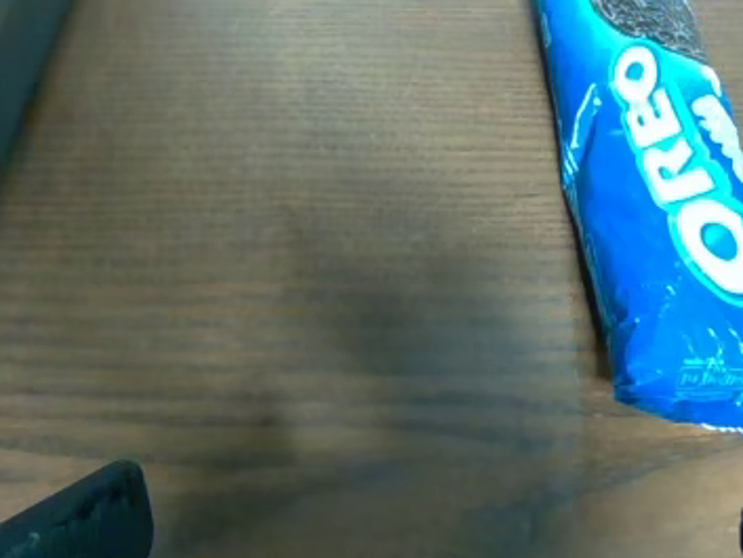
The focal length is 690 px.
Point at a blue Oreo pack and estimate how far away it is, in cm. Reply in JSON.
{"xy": [693, 302], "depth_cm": 17.4}
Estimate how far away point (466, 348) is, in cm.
19.3
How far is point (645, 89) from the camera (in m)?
0.208
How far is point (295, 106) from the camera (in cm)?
22.9
